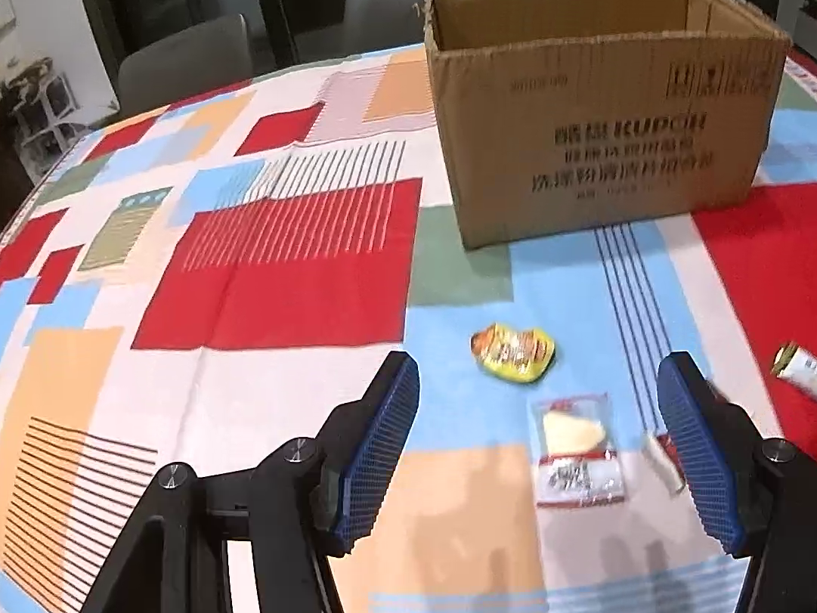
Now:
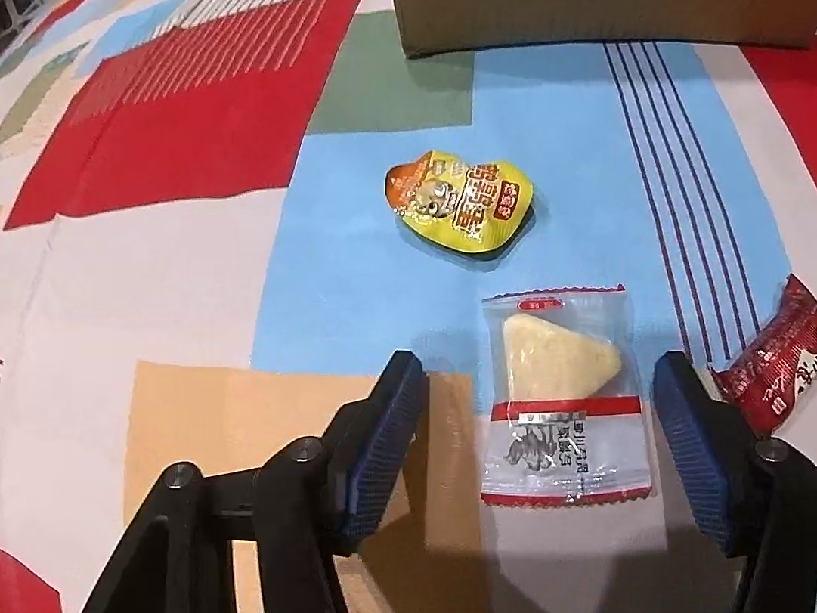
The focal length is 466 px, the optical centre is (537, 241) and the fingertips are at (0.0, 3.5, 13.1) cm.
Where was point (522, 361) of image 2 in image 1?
[554, 435]
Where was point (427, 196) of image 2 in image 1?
[496, 351]
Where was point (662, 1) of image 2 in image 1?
[631, 198]
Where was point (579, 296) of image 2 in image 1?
[582, 401]
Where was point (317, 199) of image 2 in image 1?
[424, 352]
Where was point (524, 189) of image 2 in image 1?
[549, 343]
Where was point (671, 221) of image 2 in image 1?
[635, 353]
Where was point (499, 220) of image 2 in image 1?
[537, 362]
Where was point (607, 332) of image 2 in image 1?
[598, 419]
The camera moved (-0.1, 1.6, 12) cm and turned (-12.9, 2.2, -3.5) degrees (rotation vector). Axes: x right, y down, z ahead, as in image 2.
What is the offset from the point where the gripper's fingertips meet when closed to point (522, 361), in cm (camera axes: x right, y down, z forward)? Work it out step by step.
Same point in image 1: (554, 435)
Lens distortion: too large to triangulate
Depth by eye ≈ 12.1 cm
Right of the camera = (x − centre x) × depth / focal length = (522 − 537) × 12.1 / 466 = -0.4 cm
Down from the camera = (y − centre y) × depth / focal length = (361 − 241) × 12.1 / 466 = 3.1 cm
Offset = (right, down, depth) − fingertips = (-0.4, 3.1, 12.1) − (0.0, 3.5, 13.1) = (-0.4, -0.4, -1.0) cm
Between the fingers? yes
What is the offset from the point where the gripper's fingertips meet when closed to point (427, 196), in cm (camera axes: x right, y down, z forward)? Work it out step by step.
Same point in image 1: (496, 351)
Lens distortion: small
Without the rotation = (496, 351) rotated by (12.9, -2.2, 3.5) degrees = (476, 241)
Parallax in x = 476 − 427 = 49 px
Pixels from centre = 476 − 537 = -61 px
Depth = (focal length × move right − pixels from centre × move ahead) / parallax = (466 × (-0.1) − (-61) × 12) / 49 = (-46.6 − (-732)) / 49 = 685.4 / 49 = 14.0 cm
Right of the camera = (x − centre x) × depth / focal length = (427 − 537) × 14.0 / 466 = -3.3 cm
Down from the camera = (y − centre y) × depth / focal length = (196 − 241) × 14.0 / 466 = -1.4 cm
Offset = (right, down, depth) − fingertips = (-3.3, -1.4, 14.0) − (0.0, 3.5, 13.1) = (-3.3, -4.9, 0.9) cm
Between the fingers? no
